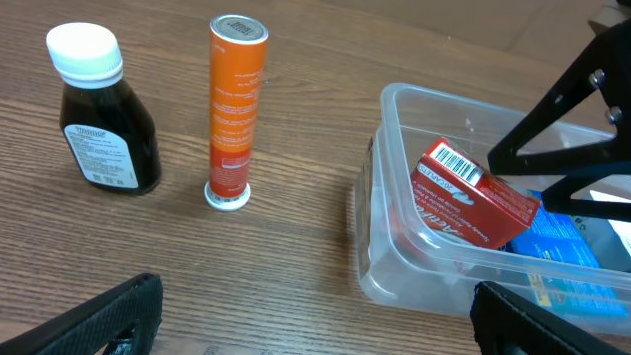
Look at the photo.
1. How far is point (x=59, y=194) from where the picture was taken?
Approximately 8.7 in.
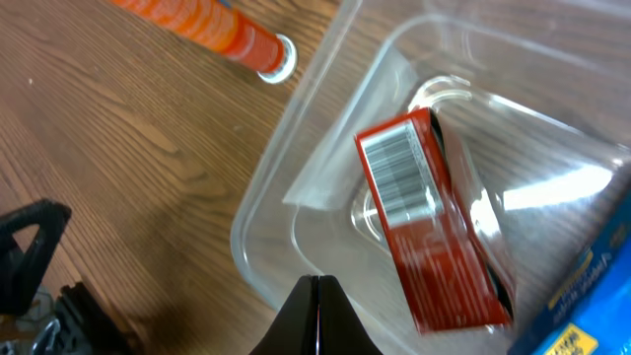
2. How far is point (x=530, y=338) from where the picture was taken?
Approximately 6.0 in.
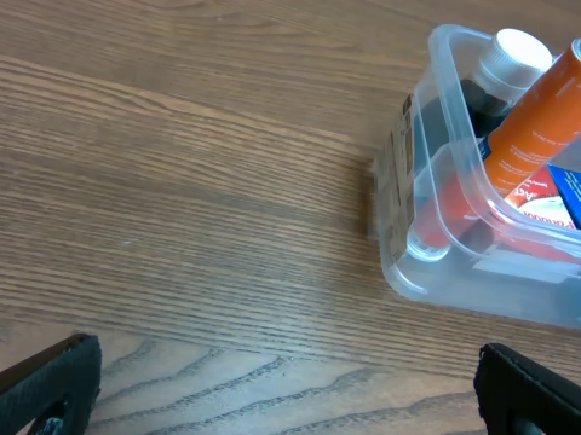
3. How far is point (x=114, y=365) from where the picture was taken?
Approximately 6.7 in.
